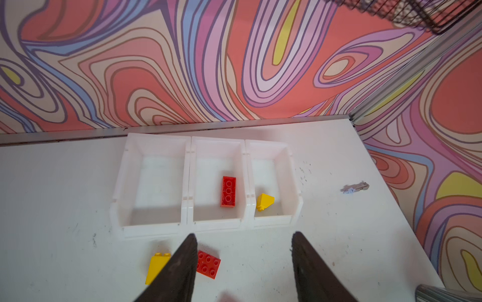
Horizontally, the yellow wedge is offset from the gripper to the right.
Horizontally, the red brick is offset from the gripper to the left.
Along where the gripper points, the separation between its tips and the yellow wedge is 0.234 metres.
